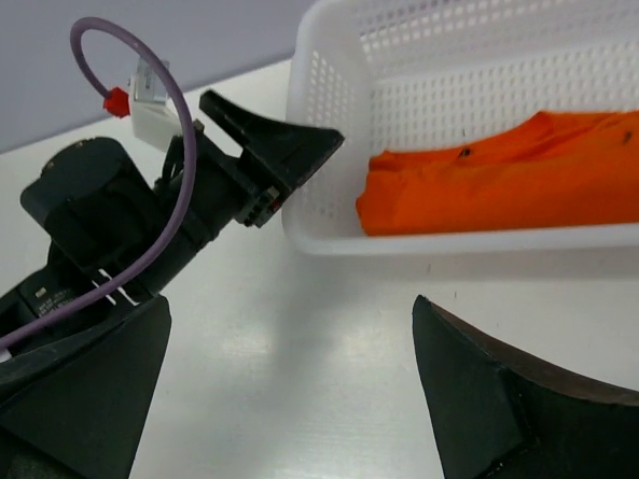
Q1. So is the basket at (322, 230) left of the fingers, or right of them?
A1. right

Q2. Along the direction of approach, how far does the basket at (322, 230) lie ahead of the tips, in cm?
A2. 18.6

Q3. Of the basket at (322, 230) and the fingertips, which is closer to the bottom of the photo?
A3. the fingertips

